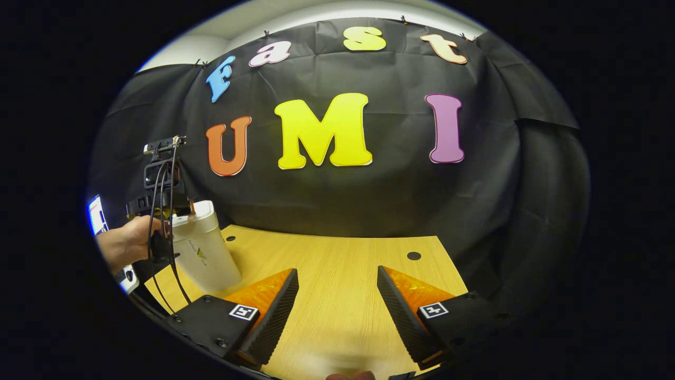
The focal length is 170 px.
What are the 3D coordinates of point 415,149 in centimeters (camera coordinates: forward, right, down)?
(52.6, 26.8, -18.1)

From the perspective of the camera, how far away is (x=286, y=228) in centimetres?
75.5

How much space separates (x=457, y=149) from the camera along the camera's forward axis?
0.497 metres

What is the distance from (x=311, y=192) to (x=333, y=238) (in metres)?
0.256

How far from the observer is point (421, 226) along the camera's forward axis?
25.87 inches

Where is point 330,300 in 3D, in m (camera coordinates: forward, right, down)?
(0.390, -0.022, 0.334)

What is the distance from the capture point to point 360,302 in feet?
1.232

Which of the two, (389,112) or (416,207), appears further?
(416,207)

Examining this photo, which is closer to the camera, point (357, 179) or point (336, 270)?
point (336, 270)

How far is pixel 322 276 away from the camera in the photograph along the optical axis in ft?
1.613

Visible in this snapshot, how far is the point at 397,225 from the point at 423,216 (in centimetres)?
11.7

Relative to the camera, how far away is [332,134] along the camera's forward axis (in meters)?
0.551

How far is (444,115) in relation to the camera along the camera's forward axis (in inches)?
18.36

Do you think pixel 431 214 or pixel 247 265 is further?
pixel 431 214

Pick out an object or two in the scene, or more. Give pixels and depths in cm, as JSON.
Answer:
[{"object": "bin", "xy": [203, 248], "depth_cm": 32.9}]

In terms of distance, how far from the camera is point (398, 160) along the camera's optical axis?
54.6 centimetres

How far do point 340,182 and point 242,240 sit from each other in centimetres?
55.0

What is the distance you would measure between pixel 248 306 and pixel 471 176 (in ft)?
2.529
